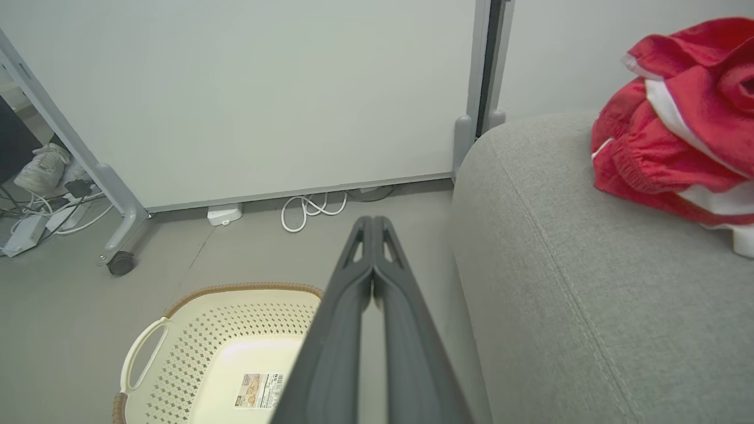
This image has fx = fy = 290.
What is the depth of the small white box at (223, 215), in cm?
81.9
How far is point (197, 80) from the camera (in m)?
0.599
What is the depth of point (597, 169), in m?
0.268
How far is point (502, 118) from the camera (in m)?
0.678
